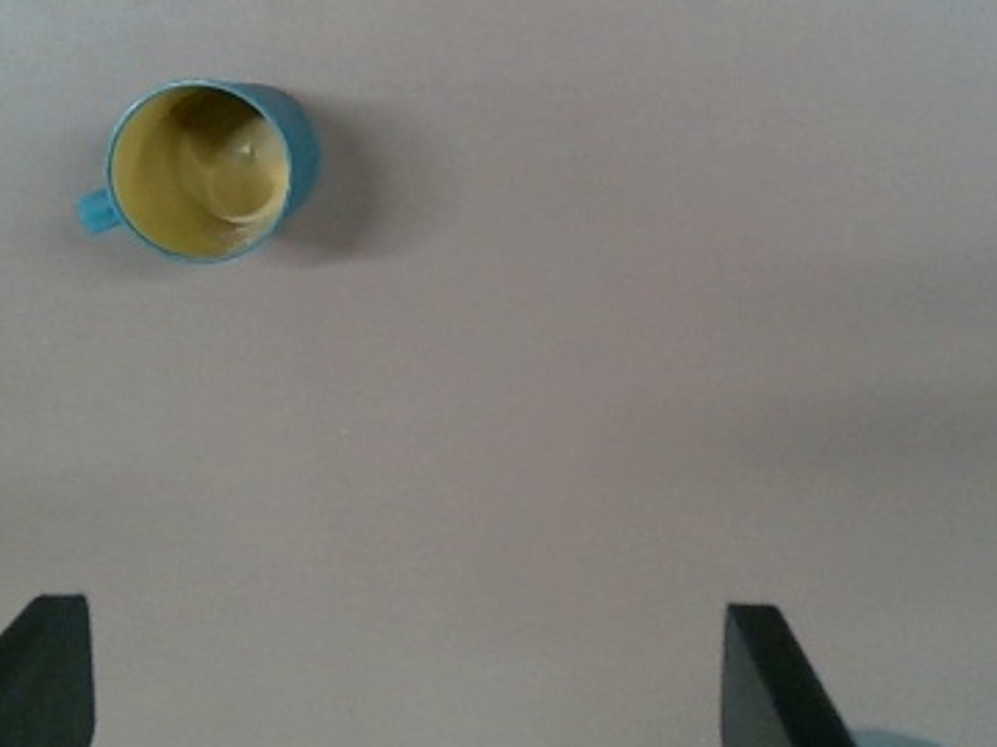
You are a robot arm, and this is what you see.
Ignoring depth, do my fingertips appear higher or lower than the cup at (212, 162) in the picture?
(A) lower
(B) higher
(A)
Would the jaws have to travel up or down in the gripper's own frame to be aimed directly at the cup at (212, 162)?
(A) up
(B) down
(A)
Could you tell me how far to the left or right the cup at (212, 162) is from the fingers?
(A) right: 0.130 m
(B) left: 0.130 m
(B)
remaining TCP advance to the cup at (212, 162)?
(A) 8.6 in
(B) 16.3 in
(B)
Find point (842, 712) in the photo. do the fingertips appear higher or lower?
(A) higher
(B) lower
(A)
